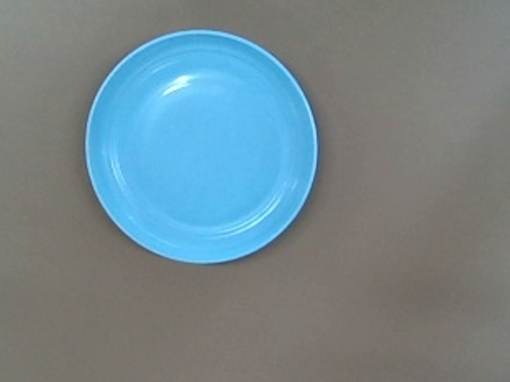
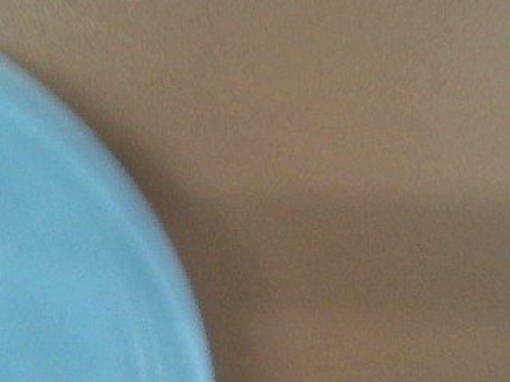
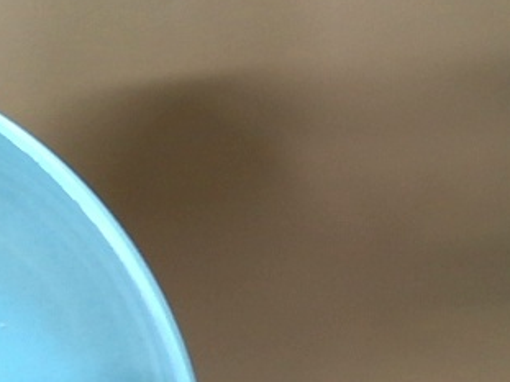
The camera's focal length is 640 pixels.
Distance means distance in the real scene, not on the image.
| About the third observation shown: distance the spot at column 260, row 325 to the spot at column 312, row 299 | 0.034 m |
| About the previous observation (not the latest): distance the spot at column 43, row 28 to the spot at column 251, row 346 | 0.095 m |
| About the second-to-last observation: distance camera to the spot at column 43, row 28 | 0.155 m |
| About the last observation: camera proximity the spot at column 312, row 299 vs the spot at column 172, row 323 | The spot at column 172, row 323 |
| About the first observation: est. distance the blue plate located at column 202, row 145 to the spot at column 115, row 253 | 0.130 m |
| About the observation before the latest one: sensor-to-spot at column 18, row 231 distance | 0.157 m |
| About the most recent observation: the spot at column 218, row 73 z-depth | 0.316 m |
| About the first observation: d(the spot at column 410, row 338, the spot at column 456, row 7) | 0.297 m |
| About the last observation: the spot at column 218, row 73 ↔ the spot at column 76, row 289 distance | 0.174 m |
